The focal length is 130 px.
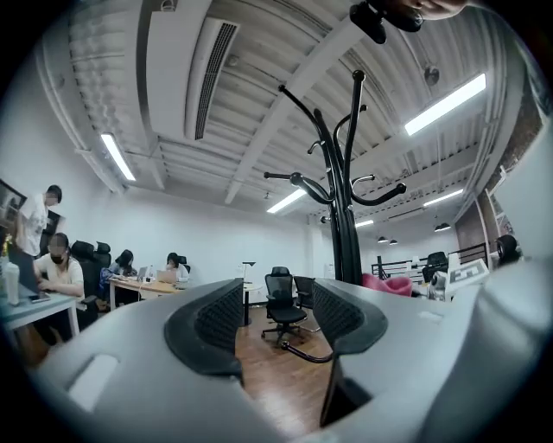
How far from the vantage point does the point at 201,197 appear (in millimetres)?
2964

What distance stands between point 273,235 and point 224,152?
2530 mm

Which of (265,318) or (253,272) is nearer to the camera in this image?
(265,318)

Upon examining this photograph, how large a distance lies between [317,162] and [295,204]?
1.37m

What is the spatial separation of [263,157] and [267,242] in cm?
226.5

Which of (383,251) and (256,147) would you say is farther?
(383,251)

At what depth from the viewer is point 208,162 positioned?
7.306 feet

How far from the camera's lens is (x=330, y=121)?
4.788 feet

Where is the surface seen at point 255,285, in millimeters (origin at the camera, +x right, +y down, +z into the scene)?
(-462, 1316, 2378)

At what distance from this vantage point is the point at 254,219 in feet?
11.78

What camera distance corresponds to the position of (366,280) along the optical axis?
18.8cm

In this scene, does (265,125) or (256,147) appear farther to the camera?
(256,147)

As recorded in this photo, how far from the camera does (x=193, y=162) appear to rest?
2194 mm

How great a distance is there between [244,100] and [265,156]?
1.00 meters

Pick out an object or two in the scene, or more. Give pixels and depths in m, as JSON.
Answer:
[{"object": "coat rack", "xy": [346, 215], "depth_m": 0.228}]

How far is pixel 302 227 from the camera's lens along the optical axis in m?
4.51

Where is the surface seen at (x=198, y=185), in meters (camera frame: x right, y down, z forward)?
(-2.058, -0.832, 2.981)

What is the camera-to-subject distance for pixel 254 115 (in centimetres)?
142.2
